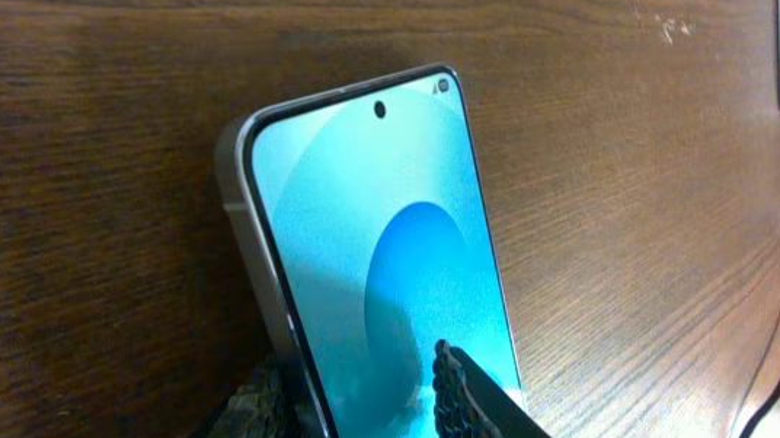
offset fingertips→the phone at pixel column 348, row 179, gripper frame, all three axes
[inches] 0.1 inches to the left, 1.4 inches up and 0.5 inches forward.
